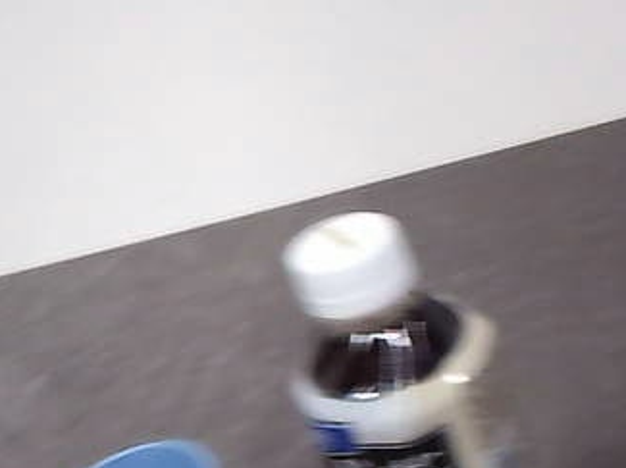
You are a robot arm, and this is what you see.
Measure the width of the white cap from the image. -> 34 millimeters
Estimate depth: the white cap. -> 235 millimeters
